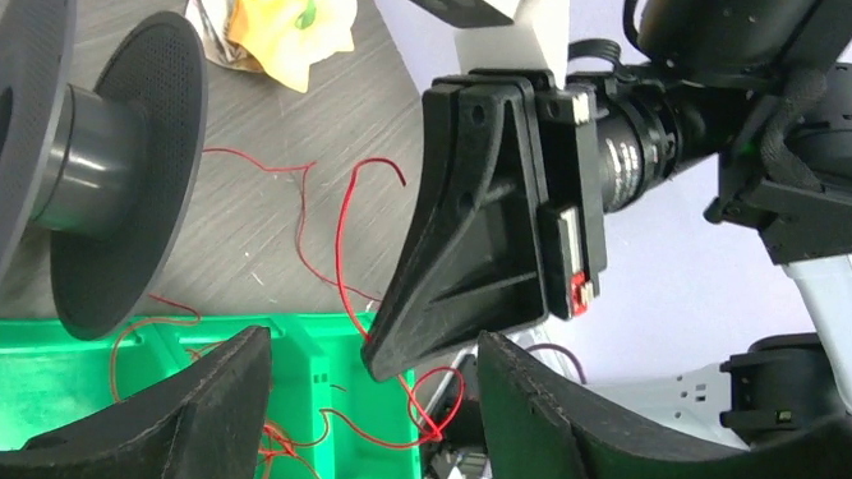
What's the horizontal offset of the spool from the tool tip in this view, in centimetres? Roughly is fine. Count left as positive.
15
fingertips to the green tray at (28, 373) under 70 centimetres? True or false?
True
How far must the jaws travel forward to reach the level of the spool, in centimetres? Roughly is fine.
14
